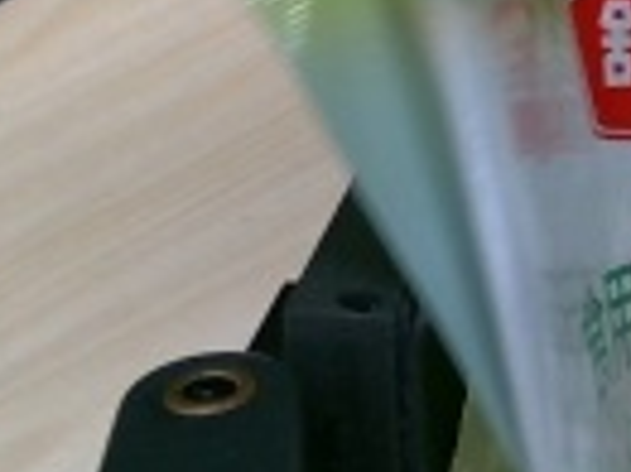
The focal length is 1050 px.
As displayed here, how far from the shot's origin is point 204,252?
0.263 m

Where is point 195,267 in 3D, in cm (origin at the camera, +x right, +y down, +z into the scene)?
(-2.7, 0.7, 26.2)

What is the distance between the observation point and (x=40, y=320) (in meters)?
0.261

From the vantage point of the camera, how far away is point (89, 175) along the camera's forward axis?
10.94 inches

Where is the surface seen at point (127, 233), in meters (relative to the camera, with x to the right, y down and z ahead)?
(-0.043, -0.001, 0.269)

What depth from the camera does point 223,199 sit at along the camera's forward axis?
10.59 inches

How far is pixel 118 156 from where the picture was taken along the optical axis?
0.279 m

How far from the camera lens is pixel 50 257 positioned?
0.268 metres

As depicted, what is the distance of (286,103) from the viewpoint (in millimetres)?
280

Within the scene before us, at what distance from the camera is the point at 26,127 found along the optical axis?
0.287 metres

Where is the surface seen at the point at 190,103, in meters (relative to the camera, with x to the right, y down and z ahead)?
(-0.030, -0.034, 0.284)

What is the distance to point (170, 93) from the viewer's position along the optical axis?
0.286 m
